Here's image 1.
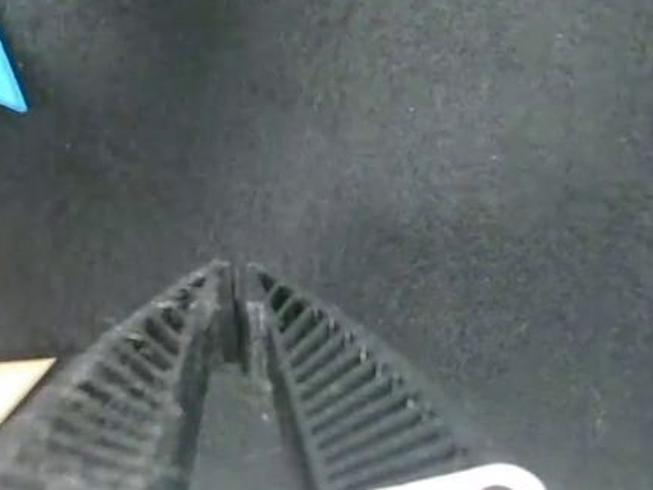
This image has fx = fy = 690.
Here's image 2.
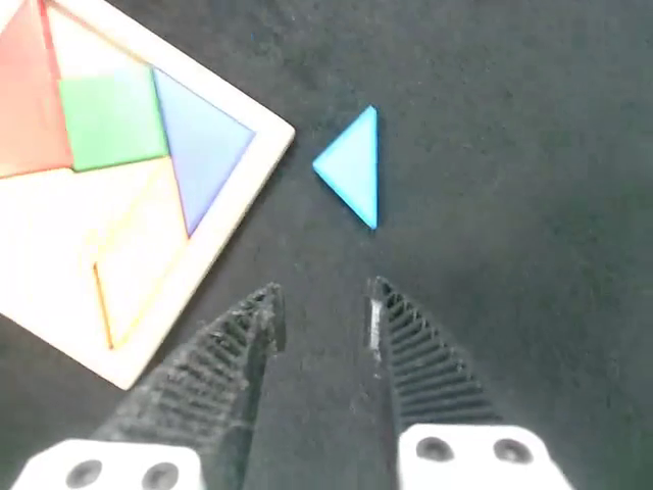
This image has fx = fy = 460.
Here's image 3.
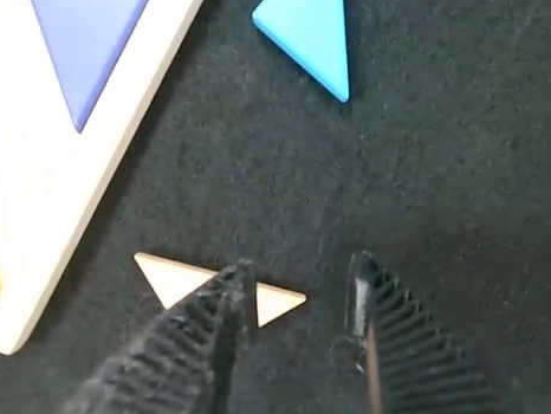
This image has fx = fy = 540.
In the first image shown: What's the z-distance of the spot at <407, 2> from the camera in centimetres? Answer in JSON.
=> {"answer_cm": 16.6}
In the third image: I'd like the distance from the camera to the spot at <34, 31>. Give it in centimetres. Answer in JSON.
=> {"answer_cm": 14.6}
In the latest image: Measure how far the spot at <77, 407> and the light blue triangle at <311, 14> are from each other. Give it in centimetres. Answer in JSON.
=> {"answer_cm": 10.8}
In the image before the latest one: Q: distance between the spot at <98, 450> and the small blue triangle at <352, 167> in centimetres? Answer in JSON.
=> {"answer_cm": 13.6}
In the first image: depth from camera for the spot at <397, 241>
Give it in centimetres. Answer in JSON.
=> {"answer_cm": 16.4}
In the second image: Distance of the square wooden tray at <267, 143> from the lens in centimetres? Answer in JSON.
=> {"answer_cm": 18.5}
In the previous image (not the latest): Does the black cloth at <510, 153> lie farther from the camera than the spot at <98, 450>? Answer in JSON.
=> {"answer": true}
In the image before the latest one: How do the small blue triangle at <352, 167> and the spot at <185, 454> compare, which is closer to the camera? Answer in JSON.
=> {"answer": "spot at <185, 454>"}
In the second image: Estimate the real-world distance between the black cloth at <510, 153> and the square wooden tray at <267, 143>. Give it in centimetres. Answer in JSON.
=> {"answer_cm": 10.3}
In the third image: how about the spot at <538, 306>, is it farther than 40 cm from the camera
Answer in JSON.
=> {"answer": false}
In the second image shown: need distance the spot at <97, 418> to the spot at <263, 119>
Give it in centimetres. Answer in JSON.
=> {"answer_cm": 13.5}
